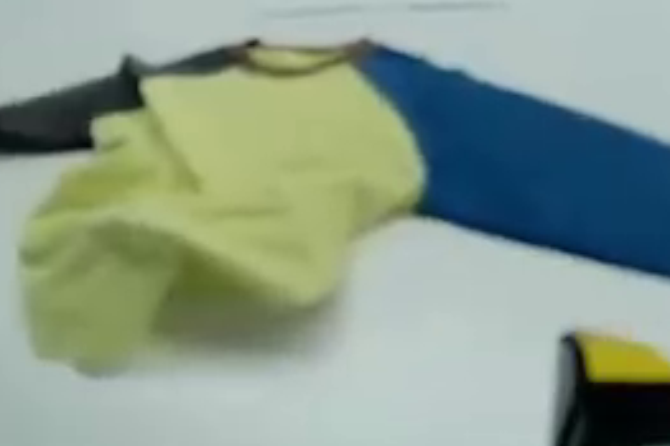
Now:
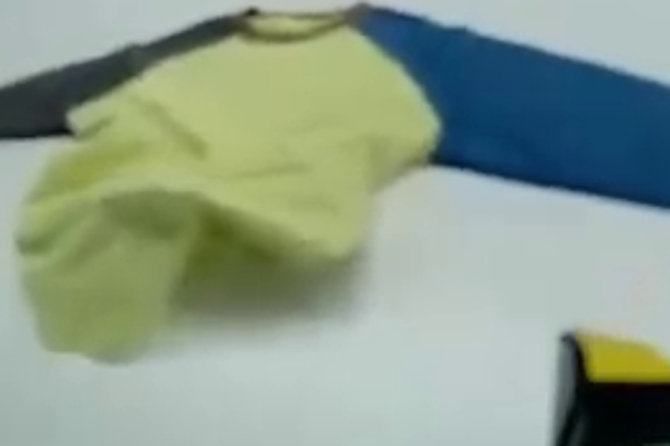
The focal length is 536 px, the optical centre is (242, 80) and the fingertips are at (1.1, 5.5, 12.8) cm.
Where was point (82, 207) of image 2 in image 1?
[74, 231]
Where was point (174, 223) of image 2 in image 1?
[151, 257]
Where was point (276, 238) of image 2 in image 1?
[248, 280]
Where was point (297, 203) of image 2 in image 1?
[271, 249]
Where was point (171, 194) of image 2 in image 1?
[151, 231]
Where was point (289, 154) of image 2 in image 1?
[276, 193]
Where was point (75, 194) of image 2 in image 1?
[75, 214]
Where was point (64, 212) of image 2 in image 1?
[61, 232]
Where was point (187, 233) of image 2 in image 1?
[164, 267]
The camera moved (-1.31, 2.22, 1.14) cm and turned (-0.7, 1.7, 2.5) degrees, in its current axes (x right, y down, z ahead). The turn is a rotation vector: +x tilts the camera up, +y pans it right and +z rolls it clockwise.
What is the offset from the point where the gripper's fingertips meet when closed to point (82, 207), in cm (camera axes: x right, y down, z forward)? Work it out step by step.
Same point in image 1: (74, 231)
Lens distortion: too large to triangulate
Depth by eye ≈ 29.7 cm
Right of the camera ≈ -9.3 cm
Down from the camera ≈ 7.5 cm
Offset = (right, down, depth) - fingertips = (-9.3, 7.5, 29.7) - (1.1, 5.5, 12.8) = (-10.4, 2.0, 16.9) cm
If I closed now, would that point be between the fingertips? no
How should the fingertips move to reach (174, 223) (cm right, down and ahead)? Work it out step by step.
Same point in image 1: (151, 257)
Lens distortion: too large to triangulate
Depth by eye ≈ 26.7 cm
Right of the camera ≈ -3.5 cm
Down from the camera ≈ 7.3 cm
Offset = (right, down, depth) - fingertips = (-3.5, 7.3, 26.7) - (1.1, 5.5, 12.8) = (-4.6, 1.8, 13.9) cm
If I closed now, would that point be between the fingertips? no
